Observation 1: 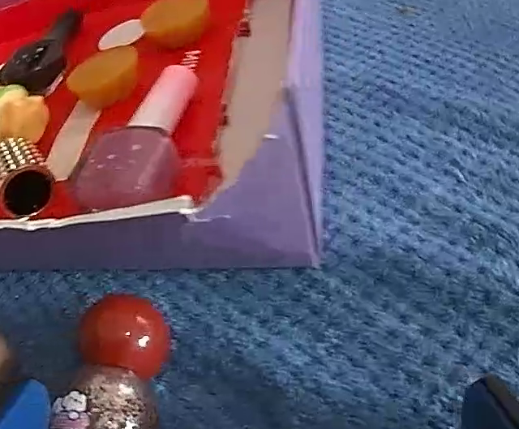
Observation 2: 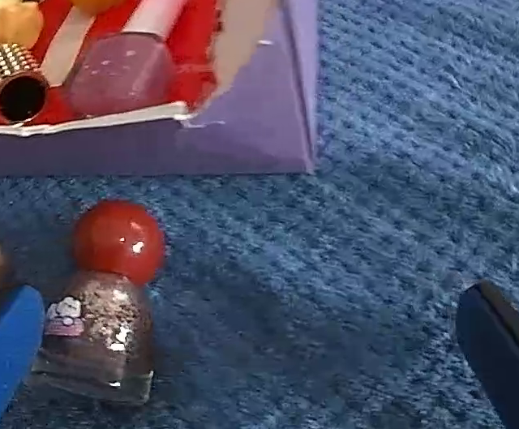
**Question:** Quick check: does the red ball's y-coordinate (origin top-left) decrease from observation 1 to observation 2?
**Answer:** Yes

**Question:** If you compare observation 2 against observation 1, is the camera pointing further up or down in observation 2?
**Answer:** Down

